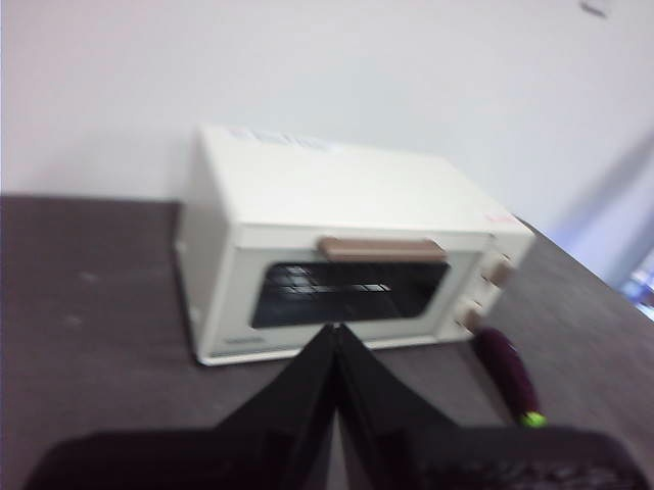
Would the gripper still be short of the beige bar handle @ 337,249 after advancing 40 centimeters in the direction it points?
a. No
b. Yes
a.
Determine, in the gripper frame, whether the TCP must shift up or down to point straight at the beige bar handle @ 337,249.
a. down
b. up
a.
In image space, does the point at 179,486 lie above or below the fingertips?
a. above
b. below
b.
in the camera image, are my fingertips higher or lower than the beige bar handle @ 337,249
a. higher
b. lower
b.
